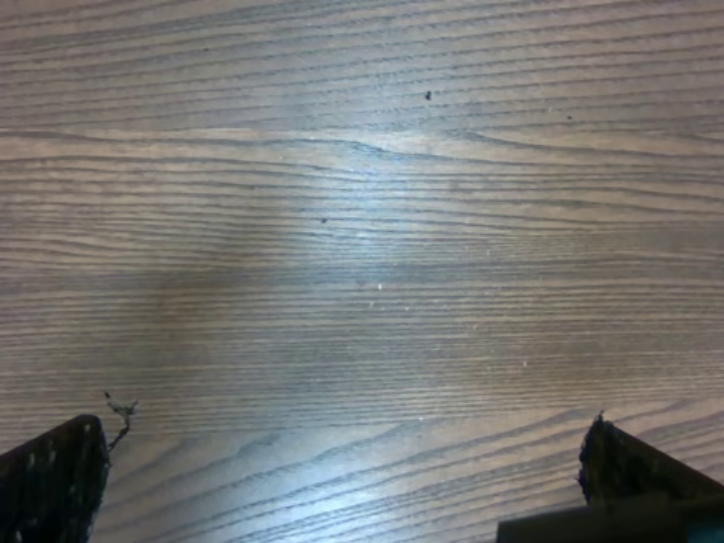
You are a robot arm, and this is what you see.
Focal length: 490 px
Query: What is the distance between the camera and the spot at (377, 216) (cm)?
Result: 26.7 cm
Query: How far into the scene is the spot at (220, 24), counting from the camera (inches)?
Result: 9.7 in
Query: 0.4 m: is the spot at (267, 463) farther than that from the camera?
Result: nope
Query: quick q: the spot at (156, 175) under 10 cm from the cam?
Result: nope
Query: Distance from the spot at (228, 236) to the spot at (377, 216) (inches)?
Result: 3.2 in
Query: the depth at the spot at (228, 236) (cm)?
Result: 25.6 cm
